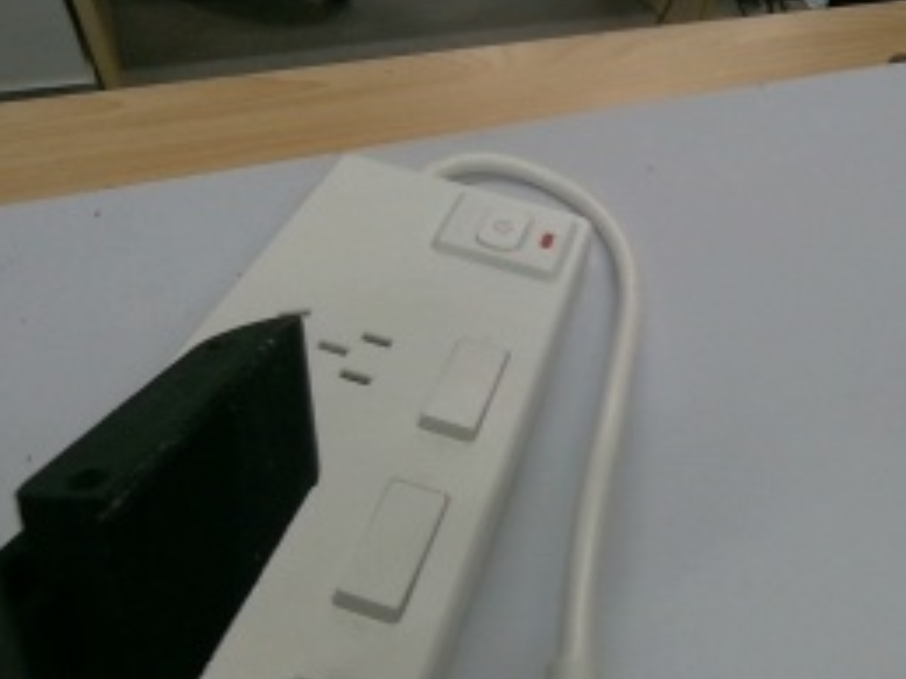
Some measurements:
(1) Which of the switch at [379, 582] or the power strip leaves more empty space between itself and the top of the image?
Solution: the switch
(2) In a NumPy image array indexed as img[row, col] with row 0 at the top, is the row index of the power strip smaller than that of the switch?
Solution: yes
